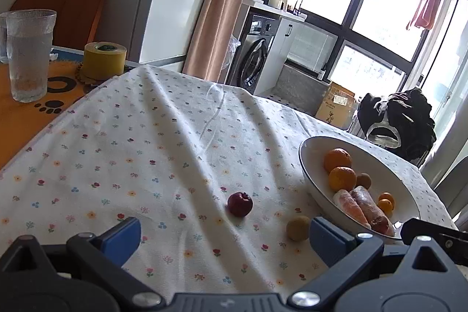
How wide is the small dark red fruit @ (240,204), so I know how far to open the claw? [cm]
About 2.5 centimetres, judging by the image.
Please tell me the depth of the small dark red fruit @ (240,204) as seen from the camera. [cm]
That's 25.9 centimetres.
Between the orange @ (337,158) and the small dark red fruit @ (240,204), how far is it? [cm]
Somewhere around 18.5 centimetres.
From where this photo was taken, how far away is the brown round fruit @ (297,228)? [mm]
That's 251 millimetres.
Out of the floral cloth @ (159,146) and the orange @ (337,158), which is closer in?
That would be the floral cloth.
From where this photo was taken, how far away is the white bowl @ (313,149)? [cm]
Around 37.0 centimetres.
